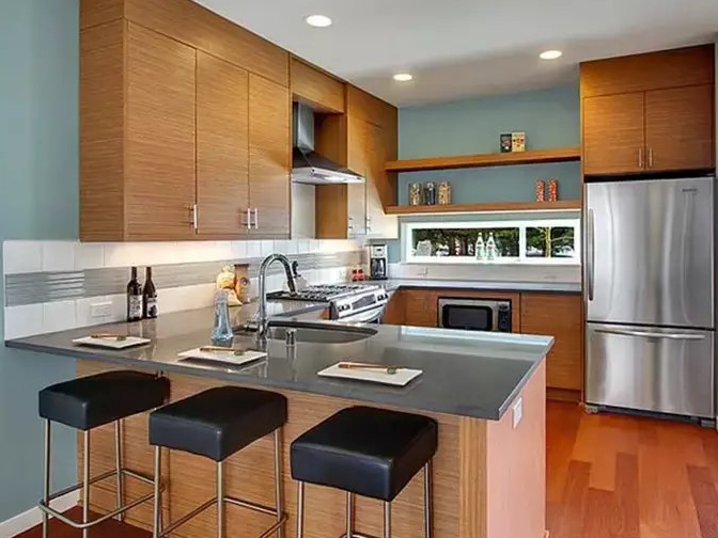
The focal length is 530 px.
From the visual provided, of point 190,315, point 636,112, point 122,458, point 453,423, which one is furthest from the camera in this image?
point 636,112

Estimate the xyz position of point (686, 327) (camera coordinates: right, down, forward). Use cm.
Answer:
(223, 40, 349)

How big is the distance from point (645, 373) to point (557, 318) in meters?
0.72

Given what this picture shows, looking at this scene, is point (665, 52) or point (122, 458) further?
point (665, 52)

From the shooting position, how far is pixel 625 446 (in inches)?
125

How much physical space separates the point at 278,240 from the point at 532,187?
7.60 ft

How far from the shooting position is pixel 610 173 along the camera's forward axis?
12.4 feet

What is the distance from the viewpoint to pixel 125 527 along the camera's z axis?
2436 mm

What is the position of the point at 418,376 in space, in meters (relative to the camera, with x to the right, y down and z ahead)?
(0.18, 0.33, 1.62)

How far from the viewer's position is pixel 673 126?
3568 millimetres

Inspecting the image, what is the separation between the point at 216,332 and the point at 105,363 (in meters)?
0.61

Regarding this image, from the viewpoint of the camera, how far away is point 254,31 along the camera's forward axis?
3.24m

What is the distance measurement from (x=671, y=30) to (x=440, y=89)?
5.94ft

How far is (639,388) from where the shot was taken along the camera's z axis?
3653 millimetres

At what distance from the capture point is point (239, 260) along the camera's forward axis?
3679 millimetres

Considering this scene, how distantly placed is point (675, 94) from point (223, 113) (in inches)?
118

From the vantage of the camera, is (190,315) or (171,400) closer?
(171,400)

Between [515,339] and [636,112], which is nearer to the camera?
[515,339]

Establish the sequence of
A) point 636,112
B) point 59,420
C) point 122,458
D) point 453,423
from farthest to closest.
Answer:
point 636,112, point 122,458, point 59,420, point 453,423

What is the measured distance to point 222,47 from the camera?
3035mm

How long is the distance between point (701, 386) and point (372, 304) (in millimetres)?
2339

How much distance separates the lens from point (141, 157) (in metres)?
2.56

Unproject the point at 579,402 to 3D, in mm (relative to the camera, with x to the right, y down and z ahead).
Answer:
(1690, 1026, 3985)
